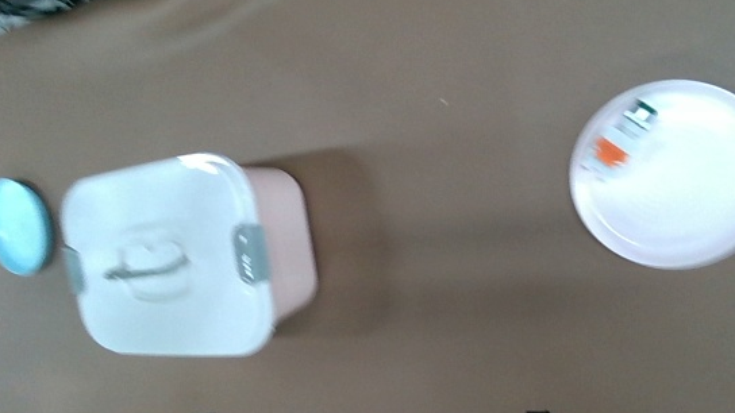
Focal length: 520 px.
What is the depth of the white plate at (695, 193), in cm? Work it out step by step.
Real span ≈ 18.6 cm
Edge pixels: (676, 80), (676, 267)
Apparent span = 267 − 80 = 187 px
Distance = focal length × real span / apparent span = 520 × 18.6 / 187 = 51.7 cm
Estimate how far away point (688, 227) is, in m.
0.53
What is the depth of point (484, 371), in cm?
64.7
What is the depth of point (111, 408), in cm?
98.3
